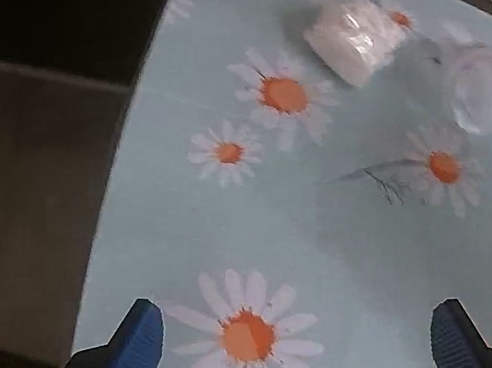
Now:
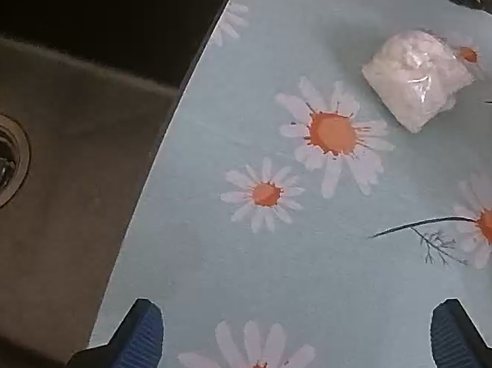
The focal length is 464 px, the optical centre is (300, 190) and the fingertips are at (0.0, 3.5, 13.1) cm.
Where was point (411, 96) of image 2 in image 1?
[353, 56]
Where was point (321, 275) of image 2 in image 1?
[290, 221]
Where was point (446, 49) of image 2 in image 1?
[381, 11]
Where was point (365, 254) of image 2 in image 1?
[327, 199]
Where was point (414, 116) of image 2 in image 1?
[357, 74]
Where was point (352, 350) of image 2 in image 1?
[329, 287]
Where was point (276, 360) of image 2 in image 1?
[260, 303]
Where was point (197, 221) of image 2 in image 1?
[168, 181]
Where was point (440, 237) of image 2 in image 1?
[395, 179]
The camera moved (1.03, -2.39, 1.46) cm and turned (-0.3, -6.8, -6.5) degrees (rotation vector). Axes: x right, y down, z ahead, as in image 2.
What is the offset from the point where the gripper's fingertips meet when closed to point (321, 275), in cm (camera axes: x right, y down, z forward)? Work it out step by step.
Same point in image 1: (290, 221)
Lens distortion: small
With the camera's turn undone = (290, 221) rotated by (0.3, 6.8, 6.5) degrees = (342, 220)
Disparity in y = 220 − 275 = -55 px
Pixels from centre = 220 − 190 = 30 px
Depth = (focal length × move down − pixels from centre × move ahead) ÷ disparity = (464 × (-2.39) − 30 × 1.46) ÷ (-55) = (-1108.96 − 43.8) ÷ (-55) = -1152.76 ÷ (-55) = 21.0 cm
Right of the camera = (x − centre x) × depth ÷ focal length = (321 − 300) × 21.0 ÷ 464 = 1.0 cm
Down from the camera = (y − centre y) × depth ÷ focal length = (275 − 190) × 21.0 ÷ 464 = 3.8 cm
Offset = (right, down, depth) − fingertips = (1.0, 3.8, 21.0) − (0.0, 3.5, 13.1) = (1.0, 0.3, 7.9) cm
Between the fingers? no
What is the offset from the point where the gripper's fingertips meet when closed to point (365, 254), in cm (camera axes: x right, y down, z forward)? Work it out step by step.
Same point in image 1: (327, 199)
Lens distortion: small
With the camera's turn undone = (327, 199) rotated by (0.3, 6.8, 6.5) degrees = (382, 203)
Disparity in y = 203 − 254 = -51 px
Pixels from centre = 203 − 190 = 13 px
Depth = (focal length × move down − pixels from centre × move ahead) ÷ disparity = (464 × (-2.39) − 13 × 1.46) ÷ (-51) = (-1108.96 − 18.98) ÷ (-51) = -1127.94 ÷ (-51) = 22.1 cm
Right of the camera = (x − centre x) × depth ÷ focal length = (365 − 300) × 22.1 ÷ 464 = 3.1 cm
Down from the camera = (y − centre y) × depth ÷ focal length = (254 − 190) × 22.1 ÷ 464 = 3.0 cm
Offset = (right, down, depth) − fingertips = (3.1, 3.0, 22.1) − (0.0, 3.5, 13.1) = (3.1, -0.5, 9.0) cm
Between the fingers? no
